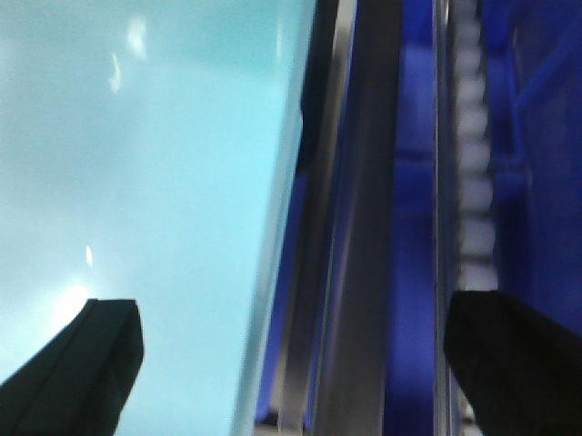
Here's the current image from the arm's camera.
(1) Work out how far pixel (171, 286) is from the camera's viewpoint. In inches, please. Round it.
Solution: 9
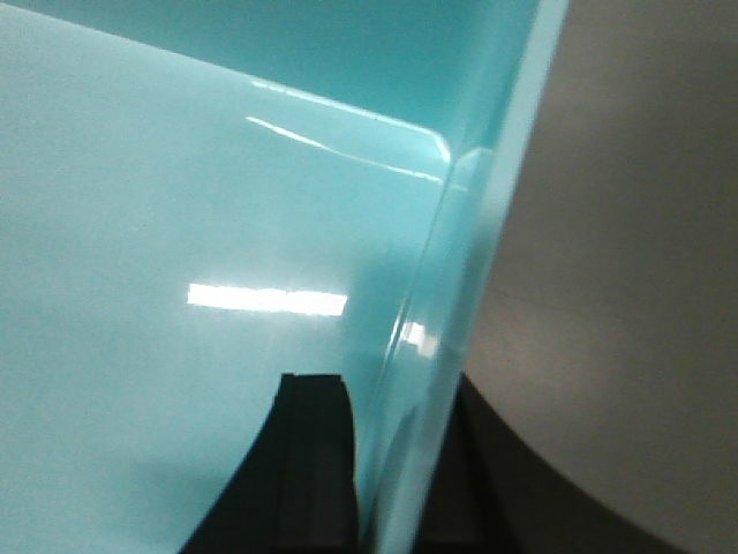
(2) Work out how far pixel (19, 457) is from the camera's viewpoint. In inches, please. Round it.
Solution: 7
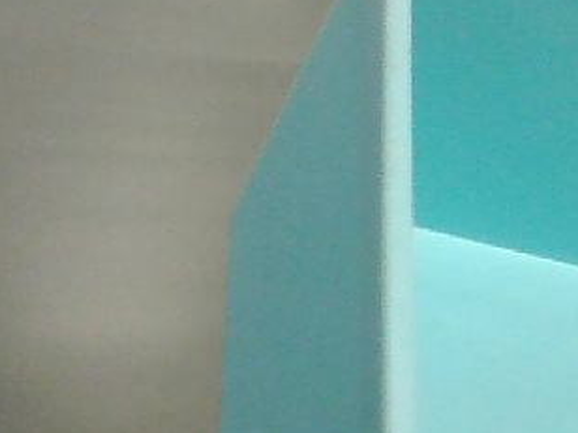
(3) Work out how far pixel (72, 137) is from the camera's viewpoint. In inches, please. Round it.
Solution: 84
